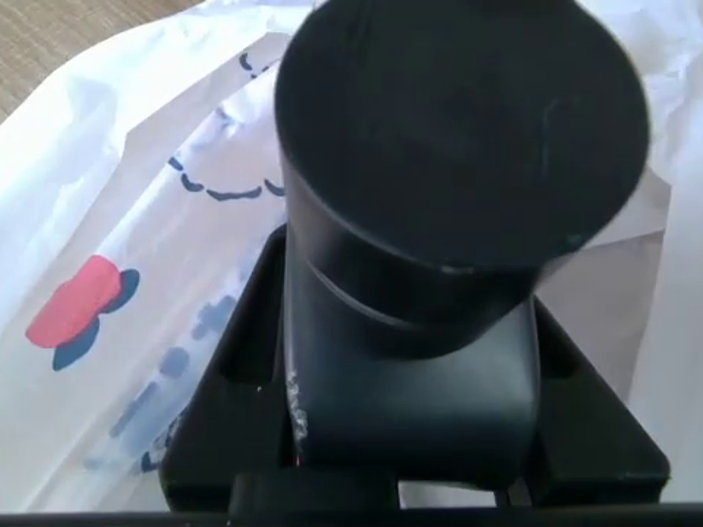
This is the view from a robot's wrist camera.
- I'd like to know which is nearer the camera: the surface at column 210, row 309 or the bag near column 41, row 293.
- the bag near column 41, row 293
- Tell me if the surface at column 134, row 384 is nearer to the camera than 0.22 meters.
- yes
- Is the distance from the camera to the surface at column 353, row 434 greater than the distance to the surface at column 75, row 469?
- no
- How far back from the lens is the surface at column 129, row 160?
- 0.120 meters
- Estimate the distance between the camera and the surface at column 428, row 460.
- 0.070 meters
